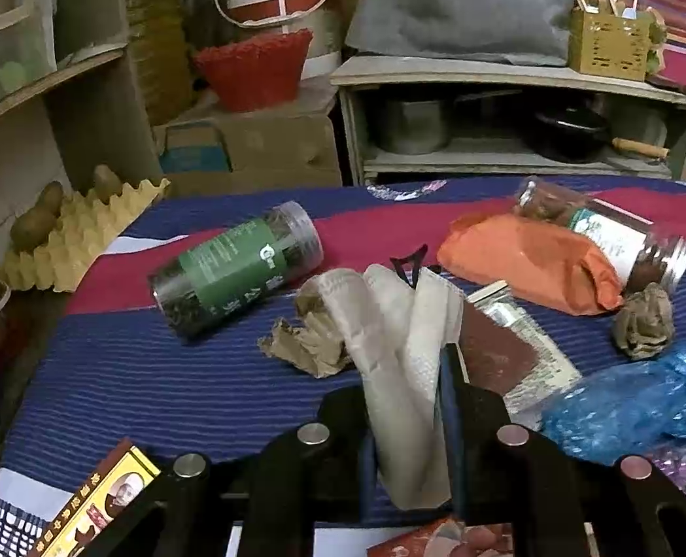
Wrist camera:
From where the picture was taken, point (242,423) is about 23.0 centimetres away.
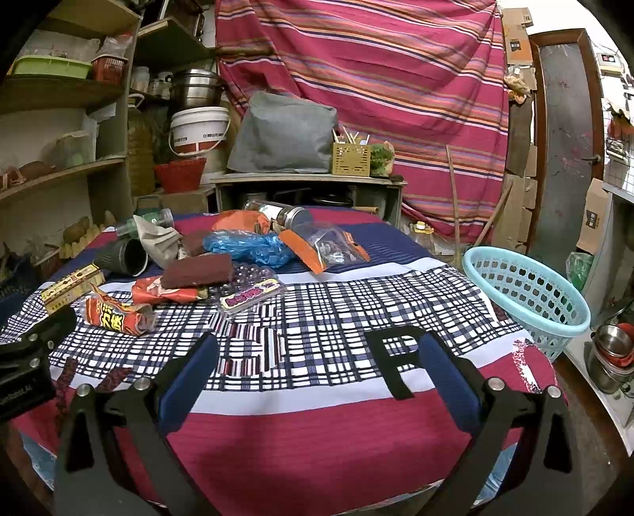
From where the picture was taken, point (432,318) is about 22.3 centimetres away.
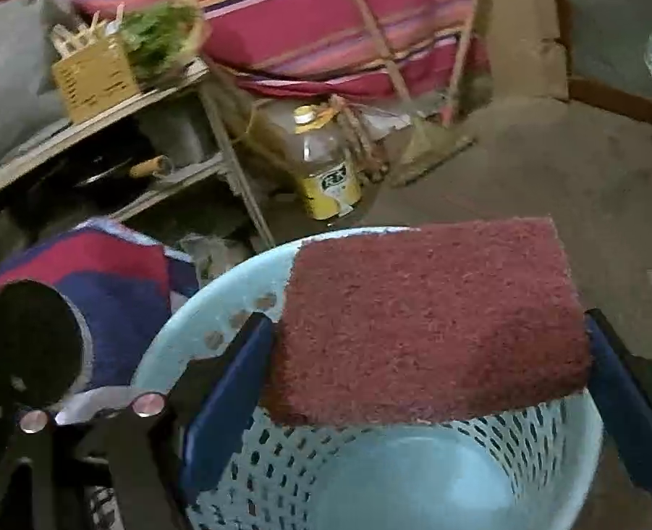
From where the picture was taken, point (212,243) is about 106.8 centimetres away.
